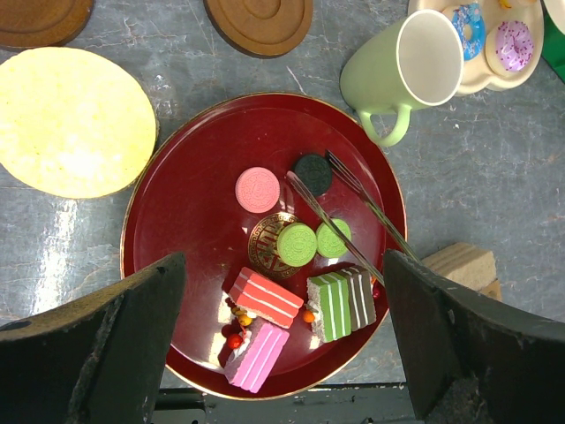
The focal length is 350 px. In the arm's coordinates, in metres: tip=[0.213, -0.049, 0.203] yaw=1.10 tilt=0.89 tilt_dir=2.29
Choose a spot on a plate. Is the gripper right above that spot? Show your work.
Plate: pixel (185, 212)
Where the gripper would land: (197, 223)
Gap right in the picture ~ -0.011 m
Gap up in the picture ~ 0.010 m
Picture right, in the arm's axes = (cos(yaw), sin(yaw)) = (cos(1.10), sin(1.10)) = (0.454, 0.891)
Picture up, in the arm's axes = (-sin(yaw), cos(yaw)) = (-0.891, 0.454)
Move = gap right * picture right + gap up * picture up = -0.011 * (0.454, 0.891) + 0.010 * (-0.891, 0.454) = (-0.014, -0.005) m
New position = tip + move = (0.213, -0.049) + (-0.014, -0.005) = (0.199, -0.054) m
Length of the move = sqrt((-0.014)**2 + (-0.005)**2) = 0.015 m
Lined up (within 0.02 m)? 0.015 < 0.02, so yes
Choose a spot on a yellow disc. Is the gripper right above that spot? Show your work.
Yellow disc: pixel (71, 119)
Where the gripper would land: (197, 223)
Gap right in the picture ~ -0.094 m
Gap up in the picture ~ 0.080 m
Picture right, in the arm's axes = (cos(yaw), sin(yaw)) = (cos(1.10), sin(1.10)) = (0.454, 0.891)
Picture up, in the arm's axes = (-sin(yaw), cos(yaw)) = (-0.891, 0.454)
Move = gap right * picture right + gap up * picture up = -0.094 * (0.454, 0.891) + 0.080 * (-0.891, 0.454) = (-0.114, -0.047) m
New position = tip + move = (0.213, -0.049) + (-0.114, -0.047) = (0.099, -0.096) m
Length of the move = sqrt((-0.114)**2 + (-0.047)**2) = 0.123 m
Lined up (within 0.02 m)? 0.123 >= 0.02, so no
